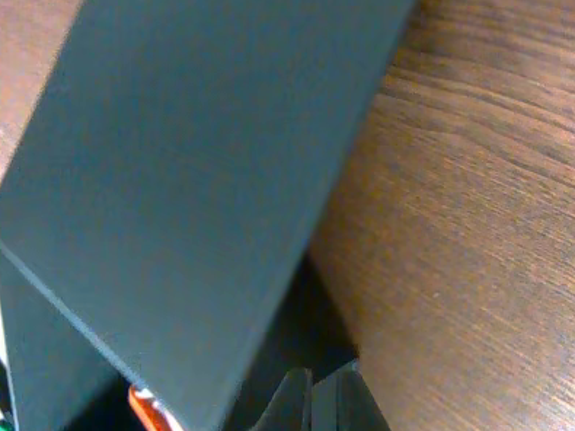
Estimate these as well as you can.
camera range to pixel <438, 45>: 15.9 cm.
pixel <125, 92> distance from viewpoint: 22.1 cm.
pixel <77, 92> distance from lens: 24.5 cm.
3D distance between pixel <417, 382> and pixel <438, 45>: 13.1 cm.
